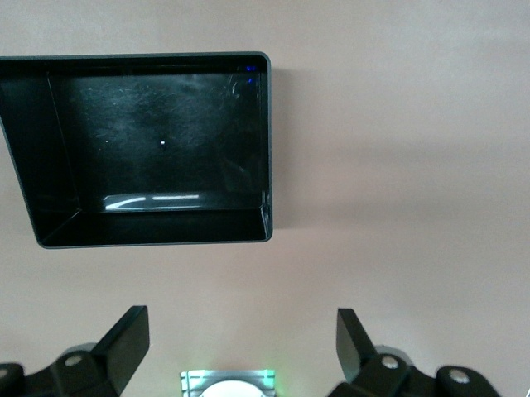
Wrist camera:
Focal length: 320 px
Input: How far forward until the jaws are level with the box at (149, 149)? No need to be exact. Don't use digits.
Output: thirty-three centimetres
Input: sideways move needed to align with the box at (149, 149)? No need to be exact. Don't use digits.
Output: sixteen centimetres to the left
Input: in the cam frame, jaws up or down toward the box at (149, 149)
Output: up
